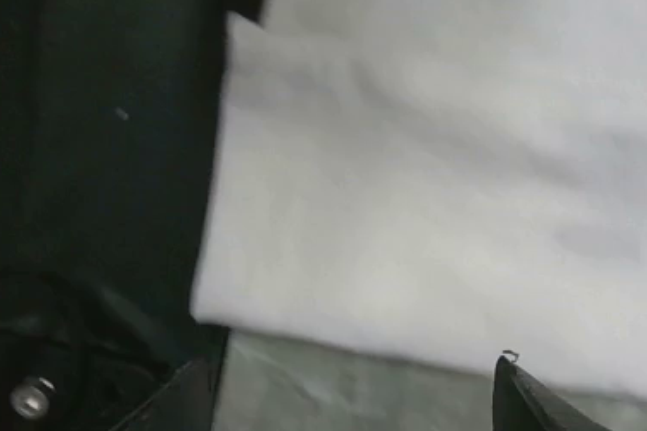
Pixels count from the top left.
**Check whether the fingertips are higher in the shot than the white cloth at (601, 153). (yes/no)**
no

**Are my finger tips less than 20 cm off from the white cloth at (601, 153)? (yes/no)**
yes

